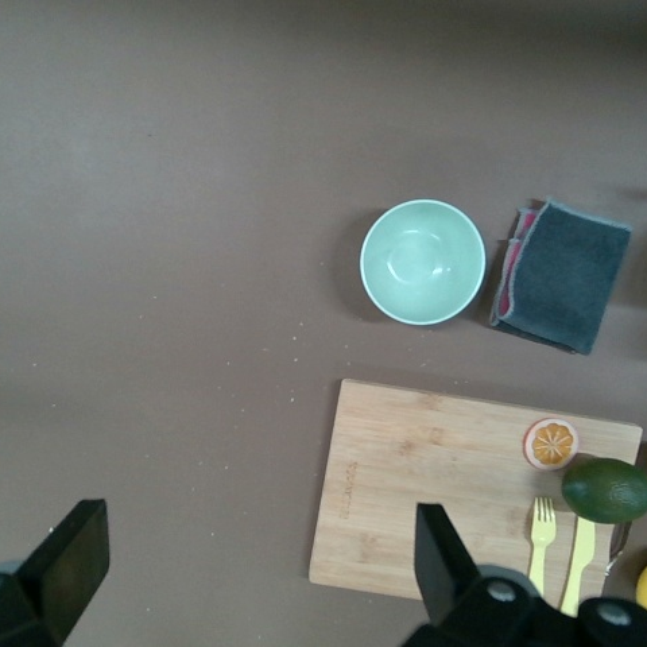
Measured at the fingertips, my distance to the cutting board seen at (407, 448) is 0.425 meters.
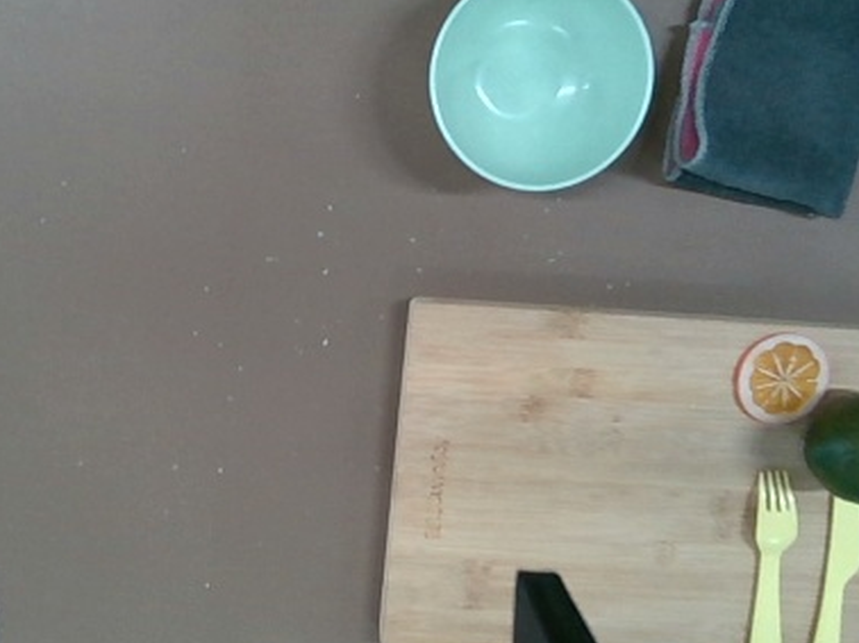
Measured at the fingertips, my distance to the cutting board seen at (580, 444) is 0.425 meters.
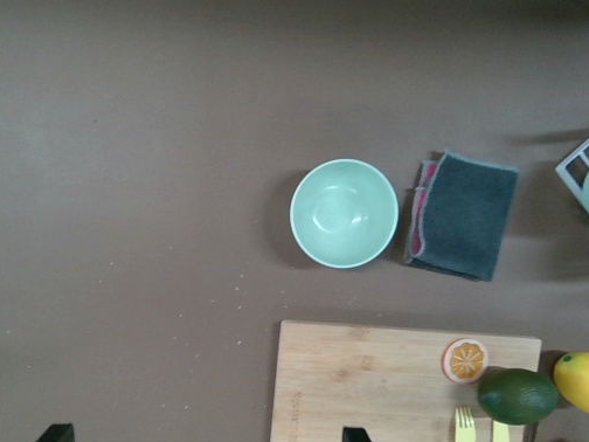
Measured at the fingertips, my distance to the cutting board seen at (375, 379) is 0.443 meters.
